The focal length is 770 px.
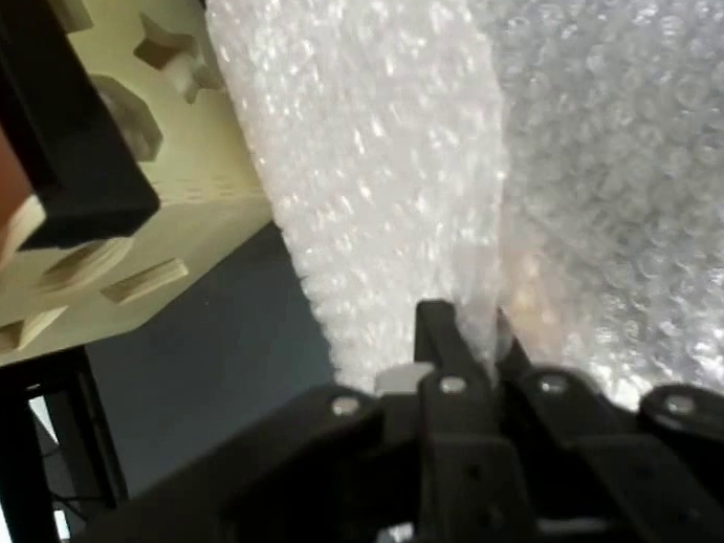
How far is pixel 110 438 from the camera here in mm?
439

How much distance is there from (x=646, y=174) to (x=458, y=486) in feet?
0.654

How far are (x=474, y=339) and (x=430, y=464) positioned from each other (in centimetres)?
5.5

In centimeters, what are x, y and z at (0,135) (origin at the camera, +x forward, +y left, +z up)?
(25.0, 12.1, 4.5)

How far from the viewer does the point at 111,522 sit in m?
0.093

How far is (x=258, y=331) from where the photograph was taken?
373 millimetres

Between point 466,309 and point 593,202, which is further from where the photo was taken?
point 593,202

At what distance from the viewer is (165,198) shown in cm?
28.7

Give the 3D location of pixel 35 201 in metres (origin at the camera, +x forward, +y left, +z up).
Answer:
(0.240, 0.105, 0.022)

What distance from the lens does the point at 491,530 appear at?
0.087 m

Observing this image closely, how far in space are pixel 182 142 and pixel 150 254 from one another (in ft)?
0.163

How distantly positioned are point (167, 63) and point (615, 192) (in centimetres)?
19.9

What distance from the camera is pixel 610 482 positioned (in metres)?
0.097

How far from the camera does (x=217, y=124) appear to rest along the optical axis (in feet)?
1.098

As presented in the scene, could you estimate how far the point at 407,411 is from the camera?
5.09 inches

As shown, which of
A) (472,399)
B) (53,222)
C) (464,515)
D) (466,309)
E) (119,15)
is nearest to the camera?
(464,515)

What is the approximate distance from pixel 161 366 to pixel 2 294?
0.145 meters

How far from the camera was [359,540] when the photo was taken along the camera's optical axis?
0.126 metres

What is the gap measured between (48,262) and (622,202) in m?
0.203

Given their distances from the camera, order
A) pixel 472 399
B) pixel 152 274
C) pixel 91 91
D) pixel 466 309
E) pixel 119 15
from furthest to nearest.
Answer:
1. pixel 152 274
2. pixel 119 15
3. pixel 91 91
4. pixel 466 309
5. pixel 472 399

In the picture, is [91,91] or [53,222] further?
[91,91]

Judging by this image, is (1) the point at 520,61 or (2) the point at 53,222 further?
(1) the point at 520,61

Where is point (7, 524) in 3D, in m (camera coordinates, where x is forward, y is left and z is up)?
(0.671, 0.317, -0.226)
